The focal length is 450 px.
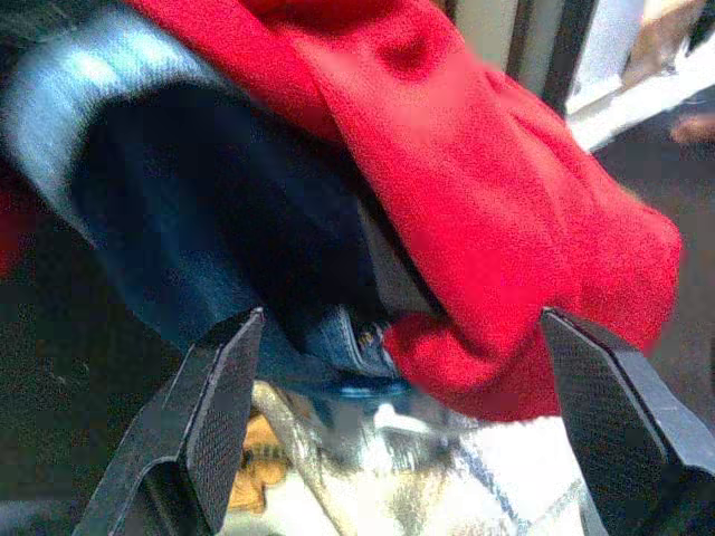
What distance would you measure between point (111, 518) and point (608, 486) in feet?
0.268

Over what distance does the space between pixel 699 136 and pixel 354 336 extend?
107.9cm

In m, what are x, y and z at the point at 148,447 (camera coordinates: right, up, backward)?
(-0.032, -0.028, -0.068)

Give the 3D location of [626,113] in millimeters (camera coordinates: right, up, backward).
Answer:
(605, 336, -1022)

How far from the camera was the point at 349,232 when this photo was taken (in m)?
0.162

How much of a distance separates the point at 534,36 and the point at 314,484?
87.3cm

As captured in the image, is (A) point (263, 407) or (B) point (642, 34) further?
(B) point (642, 34)

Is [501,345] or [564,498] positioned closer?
[501,345]

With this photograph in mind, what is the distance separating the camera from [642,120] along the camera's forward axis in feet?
3.299

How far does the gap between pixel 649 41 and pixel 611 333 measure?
1.178 metres

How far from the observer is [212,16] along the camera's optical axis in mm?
99

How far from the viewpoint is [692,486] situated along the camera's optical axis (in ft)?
0.216

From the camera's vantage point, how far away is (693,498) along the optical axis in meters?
0.066

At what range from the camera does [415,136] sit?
0.401 feet

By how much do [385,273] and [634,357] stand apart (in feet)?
0.280

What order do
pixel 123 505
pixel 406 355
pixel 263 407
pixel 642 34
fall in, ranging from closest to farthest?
pixel 123 505
pixel 406 355
pixel 263 407
pixel 642 34

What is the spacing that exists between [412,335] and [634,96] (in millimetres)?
1133

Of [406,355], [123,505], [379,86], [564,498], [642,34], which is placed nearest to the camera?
[123,505]

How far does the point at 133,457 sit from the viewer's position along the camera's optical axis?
0.066m

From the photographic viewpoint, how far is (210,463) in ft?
0.248

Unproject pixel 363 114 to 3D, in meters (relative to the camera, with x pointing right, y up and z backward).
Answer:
(0.001, 0.037, -0.113)

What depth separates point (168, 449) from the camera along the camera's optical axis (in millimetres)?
67

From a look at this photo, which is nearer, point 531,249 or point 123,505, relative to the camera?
point 123,505
